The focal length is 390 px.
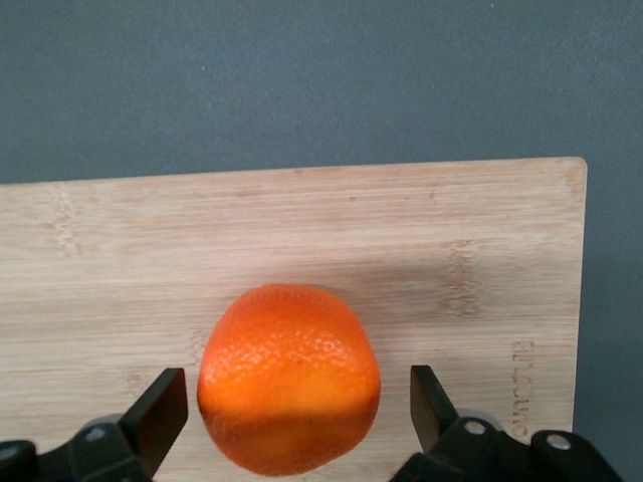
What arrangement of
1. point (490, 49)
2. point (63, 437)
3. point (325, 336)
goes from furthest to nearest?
point (63, 437) → point (490, 49) → point (325, 336)

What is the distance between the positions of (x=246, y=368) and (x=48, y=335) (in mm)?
129

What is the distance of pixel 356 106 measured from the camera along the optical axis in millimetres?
180

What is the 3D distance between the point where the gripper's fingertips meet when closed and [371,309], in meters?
0.049

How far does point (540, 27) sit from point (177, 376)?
0.212 m

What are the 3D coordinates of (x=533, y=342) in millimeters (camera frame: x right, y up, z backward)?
(99, -46, -183)

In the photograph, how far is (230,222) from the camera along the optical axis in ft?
0.590

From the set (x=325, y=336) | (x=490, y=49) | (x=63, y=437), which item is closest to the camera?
(x=325, y=336)

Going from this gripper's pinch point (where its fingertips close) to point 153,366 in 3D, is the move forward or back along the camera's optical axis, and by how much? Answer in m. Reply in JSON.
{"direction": "forward", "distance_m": 0.027}

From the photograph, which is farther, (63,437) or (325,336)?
(63,437)

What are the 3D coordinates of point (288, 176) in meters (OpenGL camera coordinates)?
(-0.016, 0.031, -0.177)

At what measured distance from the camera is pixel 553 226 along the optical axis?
0.174 meters

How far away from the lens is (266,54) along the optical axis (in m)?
0.177

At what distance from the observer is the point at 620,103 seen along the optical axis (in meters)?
0.177

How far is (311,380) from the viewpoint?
12.5 cm

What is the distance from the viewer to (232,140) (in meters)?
0.183

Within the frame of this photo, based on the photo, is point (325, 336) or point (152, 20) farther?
point (152, 20)

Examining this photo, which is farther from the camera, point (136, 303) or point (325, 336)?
point (136, 303)

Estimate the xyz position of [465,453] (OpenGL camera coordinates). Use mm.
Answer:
(34, -51, -94)

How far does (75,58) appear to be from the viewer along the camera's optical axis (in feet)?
0.586

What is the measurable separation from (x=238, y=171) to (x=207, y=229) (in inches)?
1.22

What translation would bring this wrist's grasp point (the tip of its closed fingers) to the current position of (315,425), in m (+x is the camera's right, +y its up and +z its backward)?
(0.008, 0.004, 0.038)

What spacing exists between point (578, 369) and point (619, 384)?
0.077 feet

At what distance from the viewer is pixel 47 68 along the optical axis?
18.0 cm

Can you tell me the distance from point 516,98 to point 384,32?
0.068 m

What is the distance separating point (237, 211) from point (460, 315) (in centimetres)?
11.4

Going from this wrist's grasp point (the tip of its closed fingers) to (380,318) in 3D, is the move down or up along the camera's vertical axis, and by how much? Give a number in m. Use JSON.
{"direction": "up", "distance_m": 0.028}
